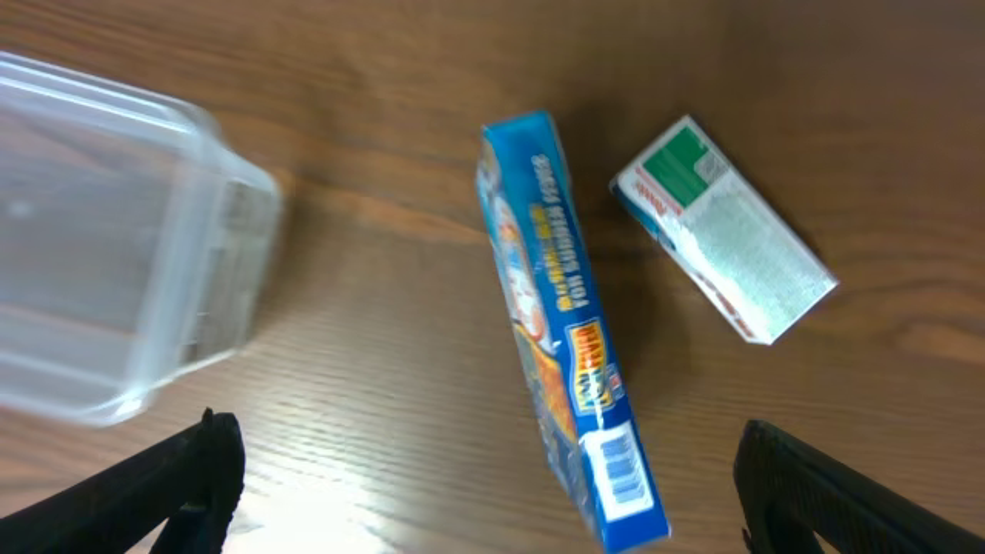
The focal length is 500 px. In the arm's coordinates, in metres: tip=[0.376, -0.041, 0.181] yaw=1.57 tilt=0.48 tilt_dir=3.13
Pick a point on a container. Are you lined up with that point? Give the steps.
Container: pixel (139, 208)
Where the gripper would land: (487, 352)
Gap right in the picture ≈ -0.204 m
Gap up in the picture ≈ 0.083 m
Picture right, in the arm's axes = (cos(yaw), sin(yaw)) = (cos(1.57), sin(1.57)) = (0.001, 1.000)
Picture up, in the arm's axes = (-sin(yaw), cos(yaw)) = (-1.000, 0.001)
Move = gap right × picture right + gap up × picture up = -0.204 × (0.001, 1.000) + 0.083 × (-1.000, 0.001) = (-0.083, -0.204) m
Goal = tip + move = (0.376, -0.041) + (-0.083, -0.204) = (0.293, -0.245) m
Length of the move = √((-0.083)² + (-0.204)²) = 0.220 m
Lined up (within 0.02 m)? 0.220 ≥ 0.02, so no
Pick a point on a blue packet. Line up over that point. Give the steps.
Blue packet: pixel (596, 456)
Where the gripper would land: (487, 352)
Gap right in the picture ≈ 0.040 m
Gap up in the picture ≈ -0.028 m
Picture right, in the arm's axes = (cos(yaw), sin(yaw)) = (cos(1.57), sin(1.57)) = (0.001, 1.000)
Picture up, in the arm's axes = (-sin(yaw), cos(yaw)) = (-1.000, 0.001)
Move = gap right × picture right + gap up × picture up = 0.040 × (0.001, 1.000) + (-0.028) × (-1.000, 0.001) = (0.028, 0.040) m
Goal = tip + move = (0.376, -0.041) + (0.028, 0.040) = (0.404, -0.001) m
Length of the move = √(0.028² + 0.040²) = 0.049 m
Lined up to begin with (within 0.02 m)? 0.049 ≥ 0.02, so no
